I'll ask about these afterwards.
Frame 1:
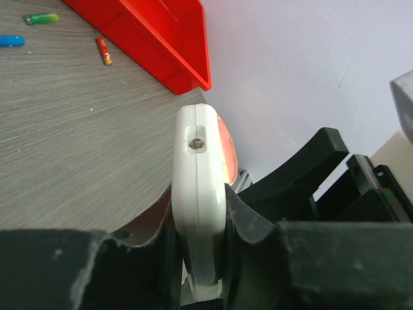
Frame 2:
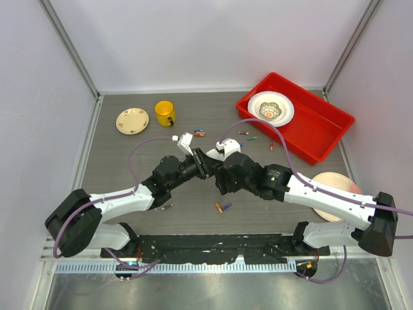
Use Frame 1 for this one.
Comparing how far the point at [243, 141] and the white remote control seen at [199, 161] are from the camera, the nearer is the white remote control seen at [199, 161].
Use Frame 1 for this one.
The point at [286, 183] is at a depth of 16.0cm.
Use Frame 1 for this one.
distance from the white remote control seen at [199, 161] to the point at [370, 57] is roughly 64.4cm
